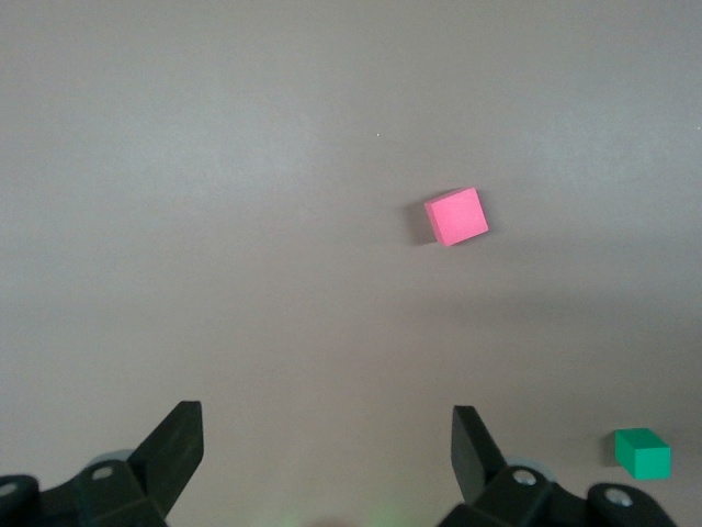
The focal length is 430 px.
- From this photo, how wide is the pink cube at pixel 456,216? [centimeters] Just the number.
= 6.3
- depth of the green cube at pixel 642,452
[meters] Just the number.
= 0.603
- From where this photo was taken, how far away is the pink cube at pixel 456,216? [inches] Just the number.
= 21.4
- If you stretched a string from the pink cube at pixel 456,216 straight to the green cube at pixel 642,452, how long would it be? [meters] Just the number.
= 0.437
